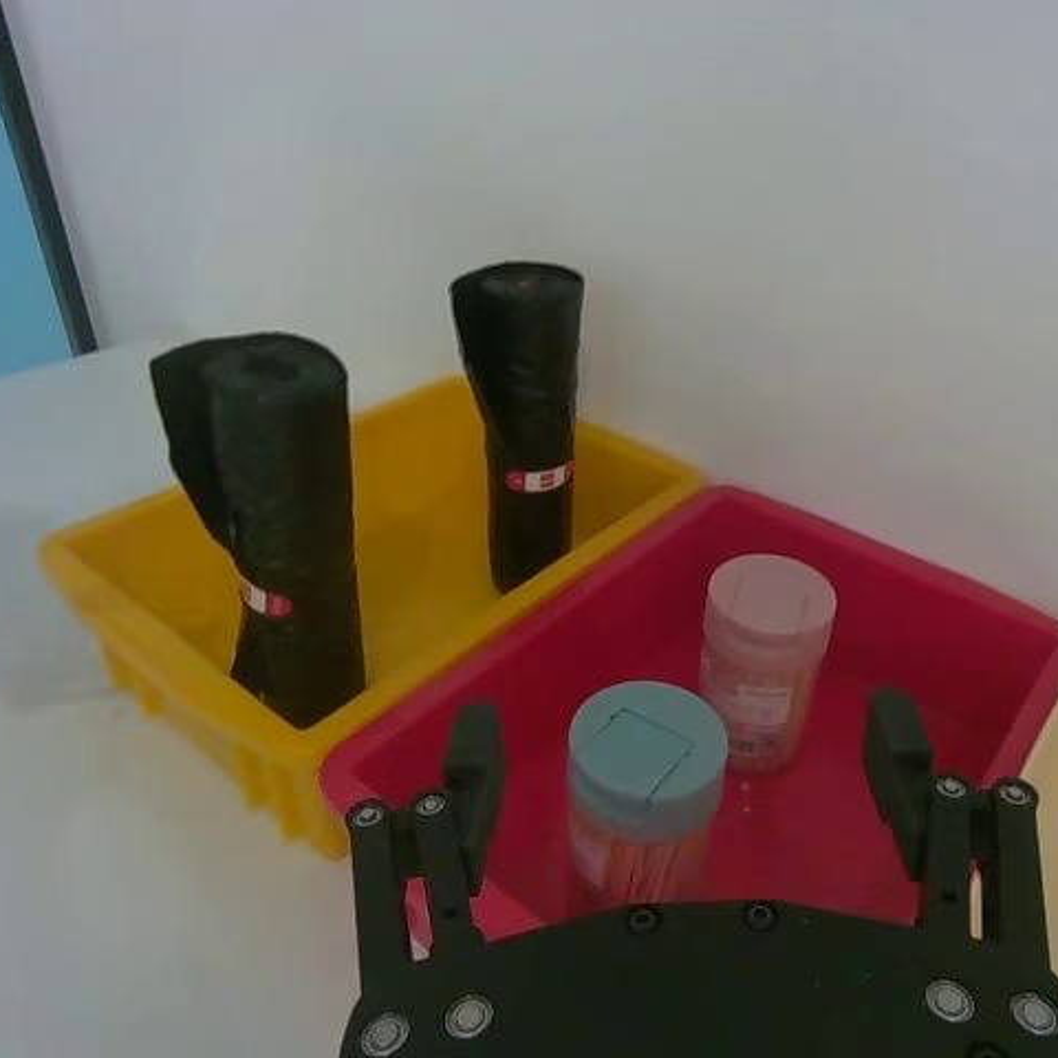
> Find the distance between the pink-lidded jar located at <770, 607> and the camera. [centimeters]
31.9cm
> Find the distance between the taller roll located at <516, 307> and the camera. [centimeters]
34.2cm
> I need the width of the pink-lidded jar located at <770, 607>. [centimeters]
4.3cm
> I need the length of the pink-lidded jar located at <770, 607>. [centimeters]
8.8cm
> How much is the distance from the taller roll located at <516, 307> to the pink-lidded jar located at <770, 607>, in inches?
6.0in
